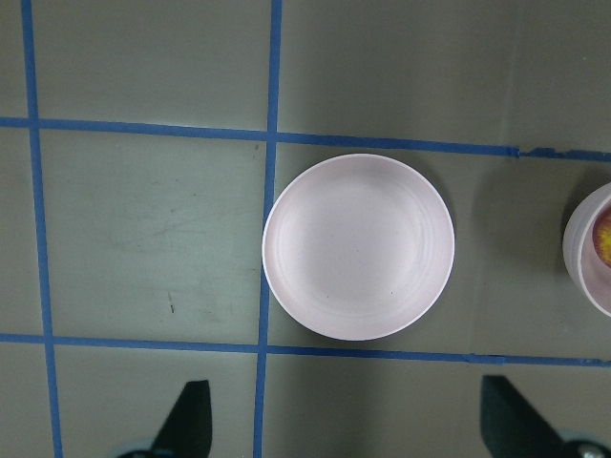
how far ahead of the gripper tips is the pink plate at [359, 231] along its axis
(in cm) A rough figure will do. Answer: 32
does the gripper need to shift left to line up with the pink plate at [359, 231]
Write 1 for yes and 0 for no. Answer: 0
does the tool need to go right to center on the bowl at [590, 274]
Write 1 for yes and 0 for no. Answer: 1
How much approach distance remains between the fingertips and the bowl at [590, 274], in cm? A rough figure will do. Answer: 31
